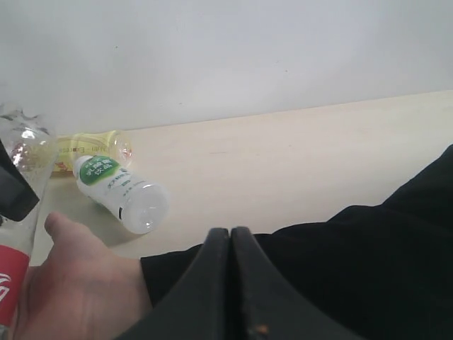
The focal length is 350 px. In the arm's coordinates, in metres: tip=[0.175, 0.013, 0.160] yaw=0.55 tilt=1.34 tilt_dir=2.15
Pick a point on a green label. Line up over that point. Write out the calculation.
Green label: at (117, 188)
Spot straight below the gripper: below the image
Offset right in the image ≈ -0.139 m
Offset up in the image ≈ 0.230 m
Image right, in the arm's axes = (cos(yaw), sin(yaw)) = (cos(0.55), sin(0.55)) = (0.853, 0.523)
Image up, in the arm's axes = (-sin(yaw), cos(yaw)) = (-0.523, 0.853)
Move = offset right × image right + offset up × image up = -0.139 × (0.853, 0.523) + 0.230 × (-0.523, 0.853) = (-0.239, 0.123) m
Goal = tip + move = (0.175, 0.013) + (-0.239, 0.123) = (-0.064, 0.136) m
Distance to move = √((-0.239)² + 0.123²) = 0.269 m
Already lined up (within 0.02 m)? 0.269 ≥ 0.02, so no
